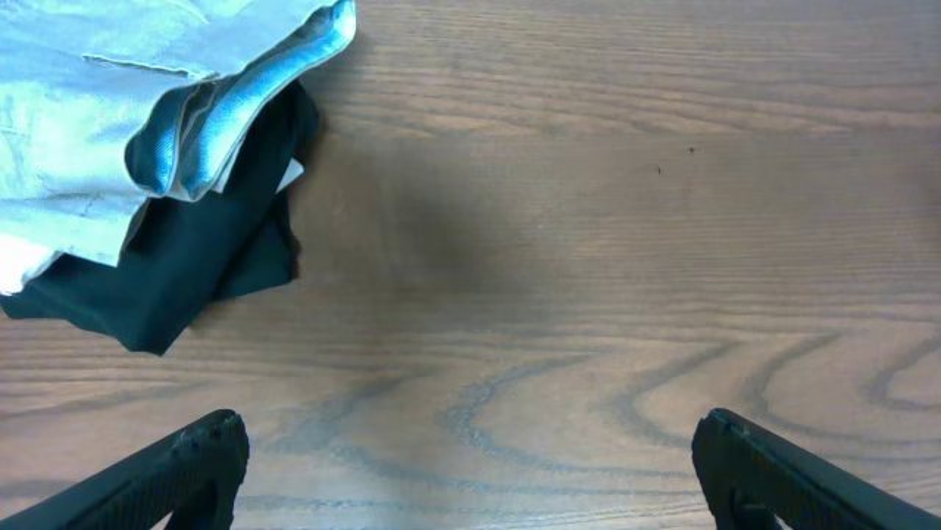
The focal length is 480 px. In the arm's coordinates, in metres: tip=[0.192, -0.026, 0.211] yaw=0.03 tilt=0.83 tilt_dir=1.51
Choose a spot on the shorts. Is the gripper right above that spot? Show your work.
Shorts: pixel (88, 118)
Going straight down, the gripper lands at: (433, 445)
Error right in the image ≈ -0.130 m
Error up in the image ≈ 0.102 m
Image right, in the arm's axes = (cos(yaw), sin(yaw)) = (cos(0.03), sin(0.03)) = (1.000, 0.030)
Image up, in the arm's axes = (-sin(yaw), cos(yaw)) = (-0.030, 1.000)
Move = error right × image right + error up × image up = -0.130 × (1.000, 0.030) + 0.102 × (-0.030, 1.000) = (-0.133, 0.098) m
New position = tip + move = (0.192, -0.026) + (-0.133, 0.098) = (0.059, 0.072) m
Length of the move = √((-0.133)² + 0.098²) = 0.165 m
Lined up (within 0.02 m)? 0.165 ≥ 0.02, so no
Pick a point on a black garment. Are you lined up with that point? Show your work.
Black garment: pixel (191, 265)
Going straight down, the gripper lands at: (433, 445)
Error right in the image ≈ -0.136 m
Error up in the image ≈ 0.087 m
Image right, in the arm's axes = (cos(yaw), sin(yaw)) = (cos(0.03), sin(0.03)) = (1.000, 0.030)
Image up, in the arm's axes = (-sin(yaw), cos(yaw)) = (-0.030, 1.000)
Move = error right × image right + error up × image up = -0.136 × (1.000, 0.030) + 0.087 × (-0.030, 1.000) = (-0.139, 0.083) m
New position = tip + move = (0.192, -0.026) + (-0.139, 0.083) = (0.053, 0.057) m
Length of the move = √((-0.139)² + 0.083²) = 0.162 m
Lined up (within 0.02 m)? 0.162 ≥ 0.02, so no
